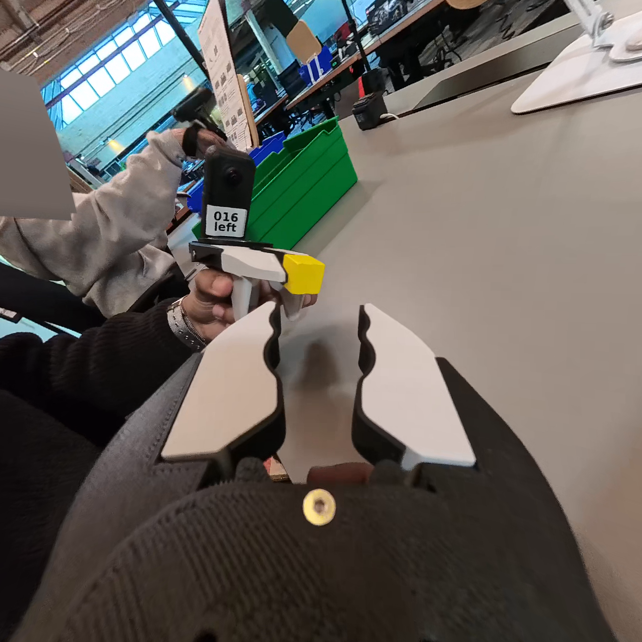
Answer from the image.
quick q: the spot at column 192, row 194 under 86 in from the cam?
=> yep
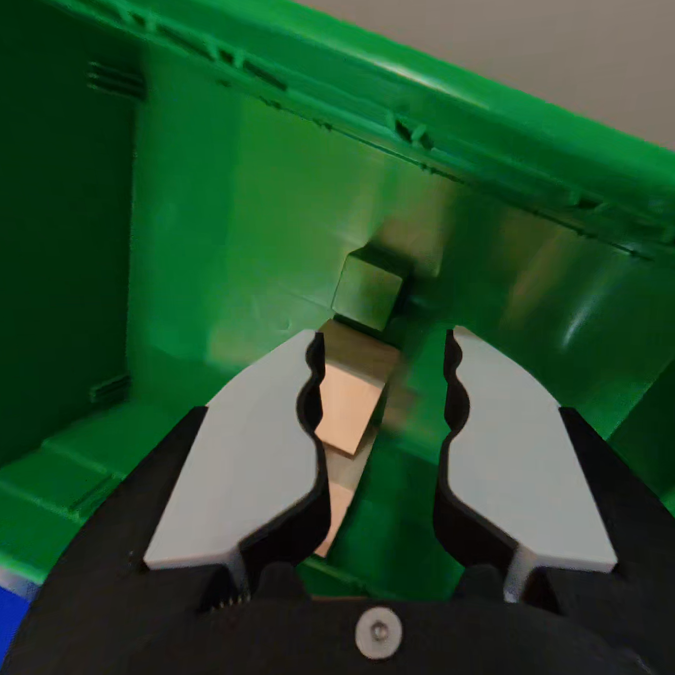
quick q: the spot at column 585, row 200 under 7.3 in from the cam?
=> yep
